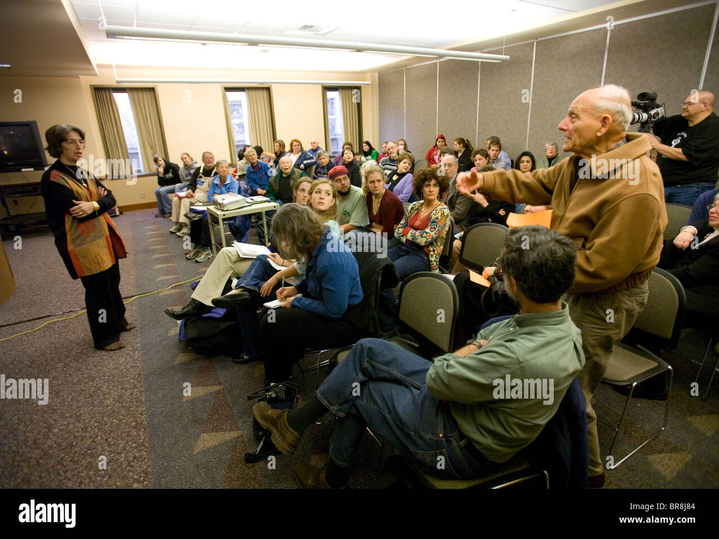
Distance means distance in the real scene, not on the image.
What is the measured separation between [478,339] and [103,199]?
9.20 feet

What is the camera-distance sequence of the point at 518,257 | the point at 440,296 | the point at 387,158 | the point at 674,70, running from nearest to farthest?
the point at 518,257
the point at 440,296
the point at 674,70
the point at 387,158

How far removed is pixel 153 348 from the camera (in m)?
2.94

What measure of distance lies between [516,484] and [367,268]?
4.05ft

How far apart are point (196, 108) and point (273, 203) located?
18.4 feet

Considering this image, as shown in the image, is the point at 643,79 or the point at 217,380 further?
the point at 643,79

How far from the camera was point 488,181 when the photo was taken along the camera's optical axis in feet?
5.88

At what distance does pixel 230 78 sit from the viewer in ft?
29.0

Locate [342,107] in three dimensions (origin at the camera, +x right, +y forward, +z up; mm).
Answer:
(-497, 10670, 4620)

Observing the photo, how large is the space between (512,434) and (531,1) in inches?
205

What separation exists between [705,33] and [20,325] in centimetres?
790

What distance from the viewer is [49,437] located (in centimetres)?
210

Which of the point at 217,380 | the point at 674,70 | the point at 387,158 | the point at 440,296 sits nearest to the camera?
the point at 440,296

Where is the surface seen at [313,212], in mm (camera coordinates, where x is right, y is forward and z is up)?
(-258, 2112, 324)

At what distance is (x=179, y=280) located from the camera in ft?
14.0

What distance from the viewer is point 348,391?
1458mm

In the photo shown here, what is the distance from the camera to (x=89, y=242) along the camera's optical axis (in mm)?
2663

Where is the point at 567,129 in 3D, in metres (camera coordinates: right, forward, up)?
(0.83, 1.50, 0.56)

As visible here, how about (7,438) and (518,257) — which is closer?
(518,257)

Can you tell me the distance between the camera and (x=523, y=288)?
3.85ft

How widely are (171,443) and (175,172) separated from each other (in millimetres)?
7166

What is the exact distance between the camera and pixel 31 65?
588 cm

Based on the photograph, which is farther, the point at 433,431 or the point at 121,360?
the point at 121,360
